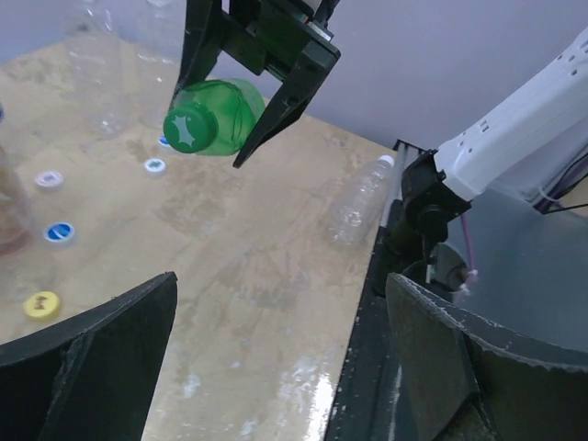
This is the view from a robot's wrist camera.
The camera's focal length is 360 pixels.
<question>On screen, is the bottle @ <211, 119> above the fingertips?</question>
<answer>Yes.</answer>
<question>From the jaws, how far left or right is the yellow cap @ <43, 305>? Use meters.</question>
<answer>Just about 0.248 meters left.</answer>
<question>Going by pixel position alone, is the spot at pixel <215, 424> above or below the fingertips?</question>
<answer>In the image, the spot at pixel <215, 424> is below the fingertips.</answer>
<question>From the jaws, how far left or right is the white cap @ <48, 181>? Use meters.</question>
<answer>Just about 0.315 meters left.</answer>
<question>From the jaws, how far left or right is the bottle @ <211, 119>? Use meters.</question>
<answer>Just about 0.048 meters left.</answer>
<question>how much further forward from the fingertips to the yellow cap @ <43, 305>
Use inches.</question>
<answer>3.8 inches more.</answer>
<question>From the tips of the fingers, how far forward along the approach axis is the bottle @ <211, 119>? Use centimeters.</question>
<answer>The bottle @ <211, 119>: 12.5 centimeters.</answer>
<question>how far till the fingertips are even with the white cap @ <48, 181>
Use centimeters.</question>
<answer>Around 26.7 centimeters forward.</answer>
